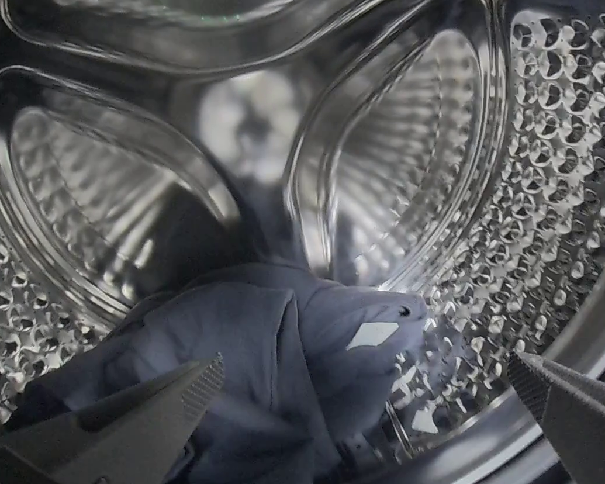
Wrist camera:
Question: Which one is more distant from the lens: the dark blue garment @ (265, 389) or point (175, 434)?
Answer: Farther: the dark blue garment @ (265, 389)

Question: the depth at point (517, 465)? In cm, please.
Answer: Roughly 9.9 centimeters.

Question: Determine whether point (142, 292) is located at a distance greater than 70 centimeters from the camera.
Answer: No.

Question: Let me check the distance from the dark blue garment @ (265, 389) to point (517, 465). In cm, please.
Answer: It's about 14.1 centimeters.

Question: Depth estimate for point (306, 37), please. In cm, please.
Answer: 18.7 centimeters from the camera.

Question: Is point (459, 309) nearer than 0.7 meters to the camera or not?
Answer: Yes.

